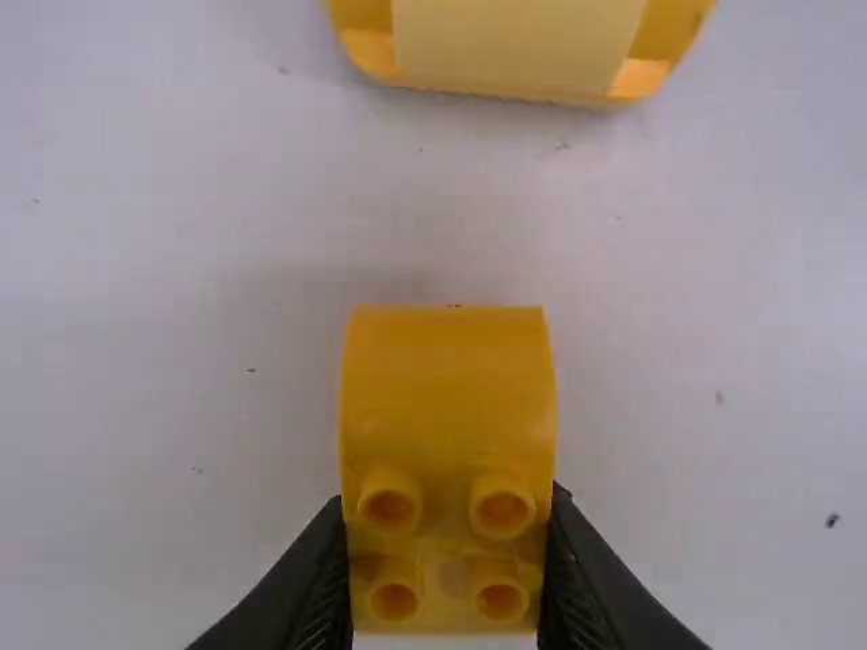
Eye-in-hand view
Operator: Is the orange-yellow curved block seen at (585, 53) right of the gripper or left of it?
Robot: right
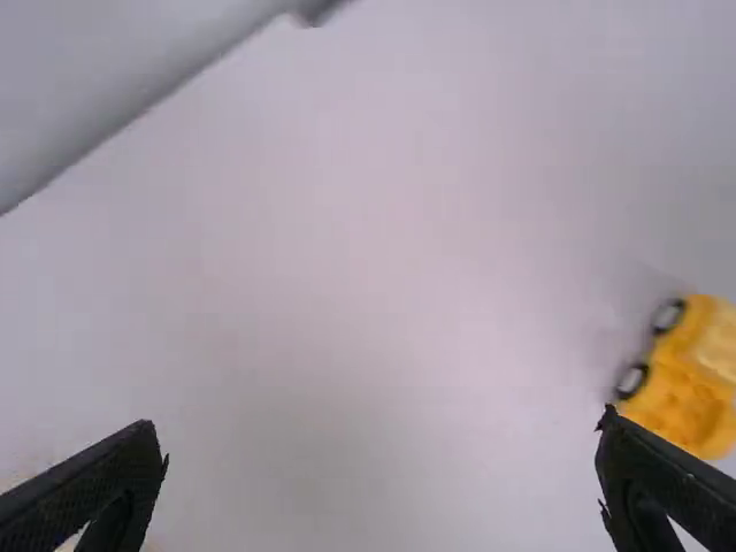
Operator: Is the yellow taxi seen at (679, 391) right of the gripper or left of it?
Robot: right
